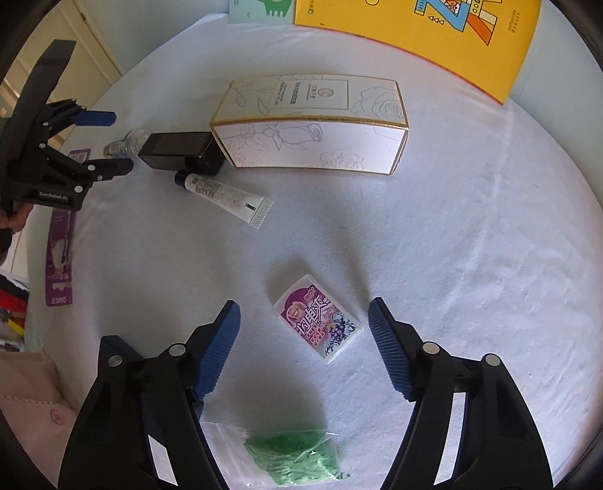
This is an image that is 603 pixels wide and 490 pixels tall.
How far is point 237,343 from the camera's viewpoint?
0.122 meters

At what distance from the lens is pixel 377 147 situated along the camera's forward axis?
118mm

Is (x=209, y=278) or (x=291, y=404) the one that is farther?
(x=209, y=278)

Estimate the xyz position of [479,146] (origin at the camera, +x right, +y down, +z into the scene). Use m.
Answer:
(0.155, -0.089, 0.148)

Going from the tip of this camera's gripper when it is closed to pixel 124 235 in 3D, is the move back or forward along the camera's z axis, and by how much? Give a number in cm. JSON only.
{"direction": "forward", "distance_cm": 2.3}

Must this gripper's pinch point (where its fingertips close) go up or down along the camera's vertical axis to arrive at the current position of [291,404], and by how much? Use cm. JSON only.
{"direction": "down", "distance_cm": 5.4}

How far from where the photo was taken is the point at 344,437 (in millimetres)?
100

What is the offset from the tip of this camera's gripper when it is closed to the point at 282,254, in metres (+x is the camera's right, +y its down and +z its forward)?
(-0.014, -0.031, 0.006)

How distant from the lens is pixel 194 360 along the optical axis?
68 mm

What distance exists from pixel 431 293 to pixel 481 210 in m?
0.077

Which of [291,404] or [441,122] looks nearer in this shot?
[291,404]

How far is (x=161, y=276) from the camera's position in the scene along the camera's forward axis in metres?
0.138

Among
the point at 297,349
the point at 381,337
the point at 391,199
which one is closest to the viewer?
the point at 381,337

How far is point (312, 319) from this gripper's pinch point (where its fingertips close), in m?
0.013

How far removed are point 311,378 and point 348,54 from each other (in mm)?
313

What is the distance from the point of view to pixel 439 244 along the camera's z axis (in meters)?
0.128

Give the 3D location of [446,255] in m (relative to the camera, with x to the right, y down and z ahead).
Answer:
(0.088, 0.006, 0.126)

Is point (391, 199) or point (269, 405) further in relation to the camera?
point (391, 199)

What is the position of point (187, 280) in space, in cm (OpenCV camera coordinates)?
(-7.7, 2.3, 13.6)

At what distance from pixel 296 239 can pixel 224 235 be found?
47 mm

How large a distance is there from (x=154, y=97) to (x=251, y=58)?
14.1cm

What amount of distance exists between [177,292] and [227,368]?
0.194 feet

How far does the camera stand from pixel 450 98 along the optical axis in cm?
16.7

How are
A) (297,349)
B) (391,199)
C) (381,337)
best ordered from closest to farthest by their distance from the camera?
1. (381,337)
2. (297,349)
3. (391,199)

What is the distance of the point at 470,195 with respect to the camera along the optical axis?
136mm

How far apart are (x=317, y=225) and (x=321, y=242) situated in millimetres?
11

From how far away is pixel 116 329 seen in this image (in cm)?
12.9
